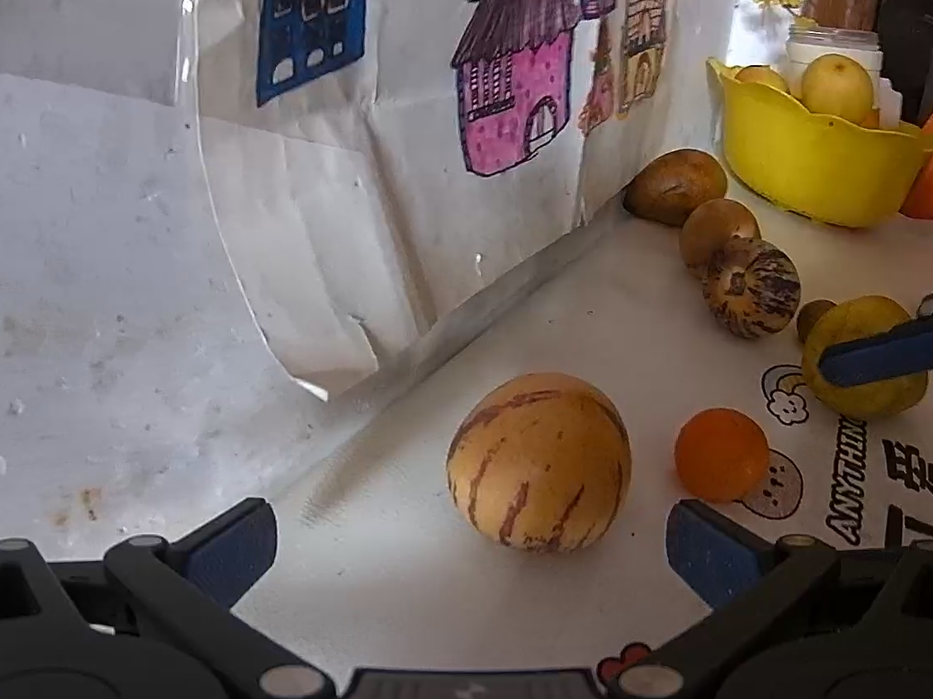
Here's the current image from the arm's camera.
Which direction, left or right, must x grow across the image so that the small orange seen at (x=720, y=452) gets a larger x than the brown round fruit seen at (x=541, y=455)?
Right.
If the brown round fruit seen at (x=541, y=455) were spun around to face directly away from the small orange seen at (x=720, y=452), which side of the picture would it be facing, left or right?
Left.
